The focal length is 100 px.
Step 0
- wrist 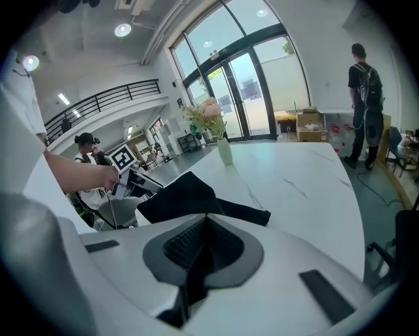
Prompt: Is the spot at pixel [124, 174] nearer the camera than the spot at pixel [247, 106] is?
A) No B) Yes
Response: B)

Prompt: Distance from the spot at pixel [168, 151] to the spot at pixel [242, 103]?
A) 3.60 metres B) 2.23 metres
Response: A)

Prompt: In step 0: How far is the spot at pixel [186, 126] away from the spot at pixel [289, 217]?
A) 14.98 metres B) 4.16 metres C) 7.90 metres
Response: B)

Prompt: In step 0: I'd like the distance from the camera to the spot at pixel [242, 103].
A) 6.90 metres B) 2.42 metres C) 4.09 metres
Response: B)

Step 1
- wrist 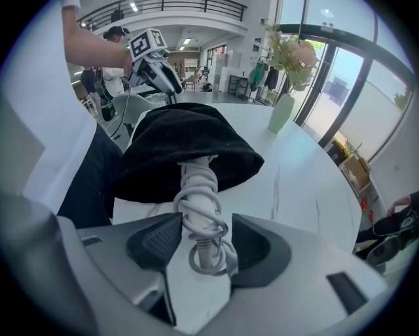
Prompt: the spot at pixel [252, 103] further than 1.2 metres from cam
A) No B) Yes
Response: B)

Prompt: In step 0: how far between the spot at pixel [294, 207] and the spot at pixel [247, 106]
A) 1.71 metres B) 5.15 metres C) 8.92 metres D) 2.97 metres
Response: D)

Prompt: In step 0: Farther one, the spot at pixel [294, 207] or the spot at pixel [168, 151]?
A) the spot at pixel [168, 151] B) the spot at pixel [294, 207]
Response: A)

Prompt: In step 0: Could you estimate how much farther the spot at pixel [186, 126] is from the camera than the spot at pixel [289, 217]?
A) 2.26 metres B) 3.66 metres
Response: B)

